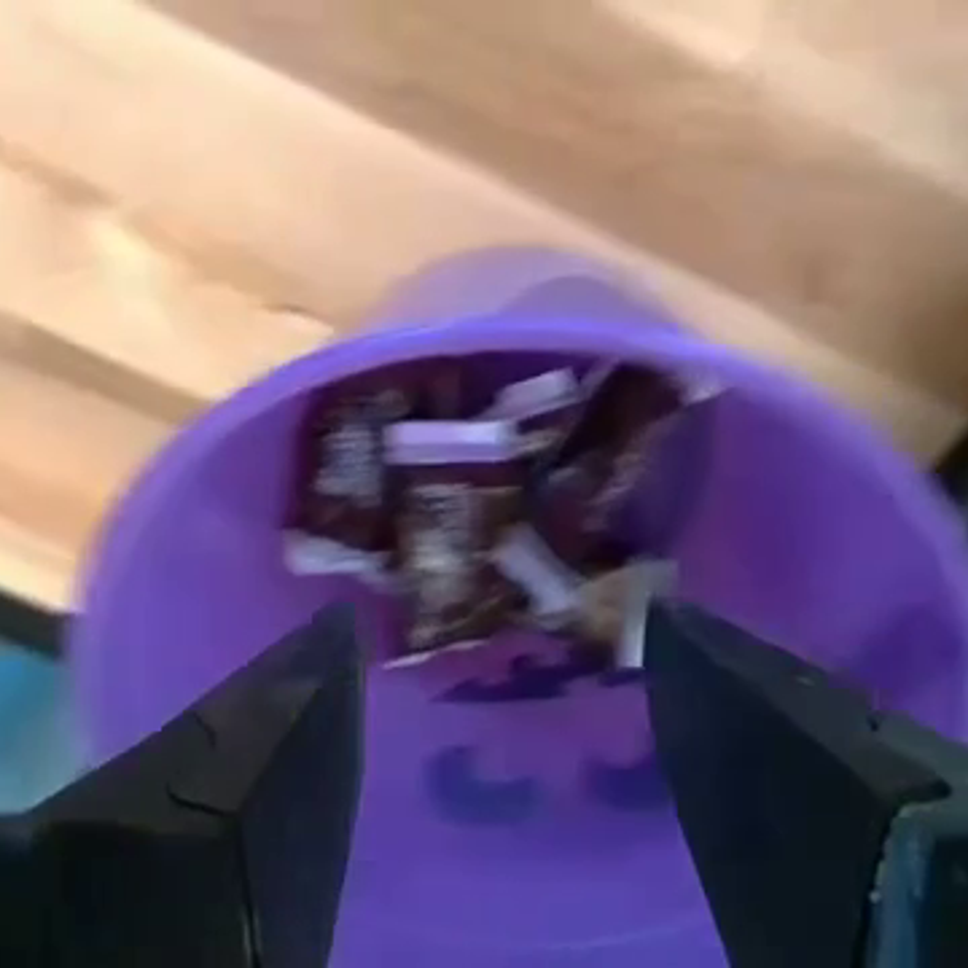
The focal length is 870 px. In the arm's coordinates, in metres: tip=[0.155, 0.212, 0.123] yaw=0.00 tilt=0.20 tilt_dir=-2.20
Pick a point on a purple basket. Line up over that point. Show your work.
Purple basket: pixel (824, 563)
Where the gripper would land: (540, 297)
Offset right in the picture ≈ 0.062 m
Offset up in the picture ≈ -0.033 m
Picture right, in the arm's axes = (cos(yaw), sin(yaw)) = (cos(0.00), sin(0.00)) = (1.000, 0.000)
Picture up, in the arm's axes = (-sin(yaw), cos(yaw)) = (0.000, 1.000)
Move = offset right × picture right + offset up × picture up = 0.062 × (1.000, 0.000) + (-0.033) × (0.000, 1.000) = (0.062, -0.033) m
New position = tip + move = (0.155, 0.212) + (0.062, -0.033) = (0.217, 0.179) m
Length of the move = √(0.062² + (-0.033)²) = 0.070 m
Lined up to begin with (within 0.02 m)? 0.070 ≥ 0.02, so no
